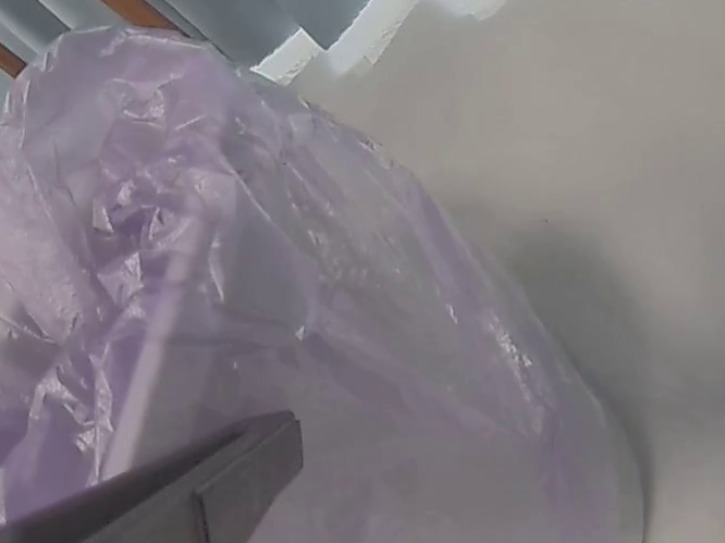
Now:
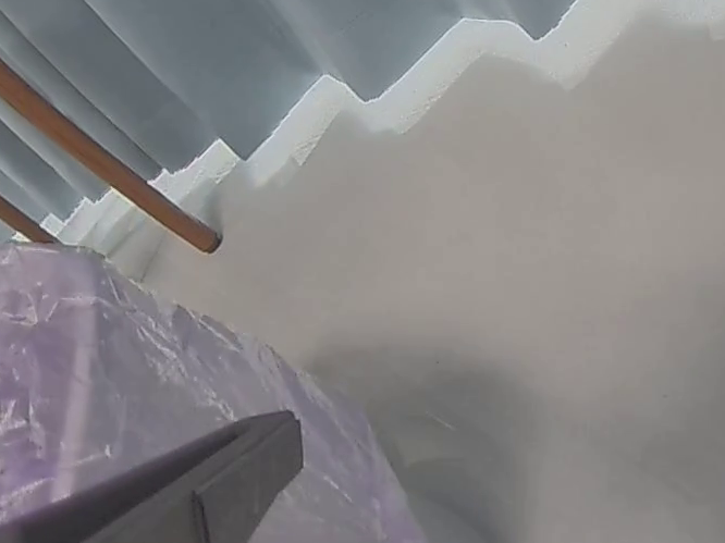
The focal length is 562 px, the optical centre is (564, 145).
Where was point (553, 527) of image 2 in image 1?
[666, 369]
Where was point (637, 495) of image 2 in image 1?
out of view
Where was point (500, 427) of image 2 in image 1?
[609, 278]
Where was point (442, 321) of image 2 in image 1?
[545, 184]
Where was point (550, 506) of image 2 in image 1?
[662, 350]
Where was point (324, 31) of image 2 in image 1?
out of view
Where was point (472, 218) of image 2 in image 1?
[570, 89]
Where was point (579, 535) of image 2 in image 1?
[692, 376]
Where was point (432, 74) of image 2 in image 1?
out of view
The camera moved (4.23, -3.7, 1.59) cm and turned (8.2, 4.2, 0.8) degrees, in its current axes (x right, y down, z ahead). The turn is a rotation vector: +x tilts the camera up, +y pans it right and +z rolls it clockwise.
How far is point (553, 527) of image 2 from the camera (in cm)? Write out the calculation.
Match in image 1: (666, 369)
Lens distortion: too large to triangulate
Depth ≈ 25.9 cm
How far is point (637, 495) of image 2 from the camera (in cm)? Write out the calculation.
Match in image 1: out of view, so can't triangulate
Depth ≈ 25.6 cm
